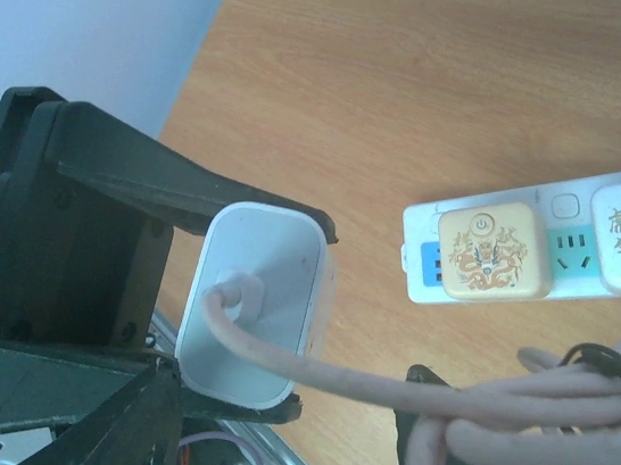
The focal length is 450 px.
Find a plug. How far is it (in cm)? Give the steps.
Pixel: (265, 249)
Edge pixels: (232, 402), (286, 209)
Apparent size = sqrt((286 - 232)**2 + (402 - 209)**2) = 200 px
True size ~ 4.4 cm
Distance from the camera = focal length * true size / apparent size = 450 * 4.4 / 200 = 9.9 cm
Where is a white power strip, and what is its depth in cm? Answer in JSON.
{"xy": [584, 248], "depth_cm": 28.7}
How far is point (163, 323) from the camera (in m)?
0.55
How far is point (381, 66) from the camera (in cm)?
43.4
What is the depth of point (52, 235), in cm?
12.7
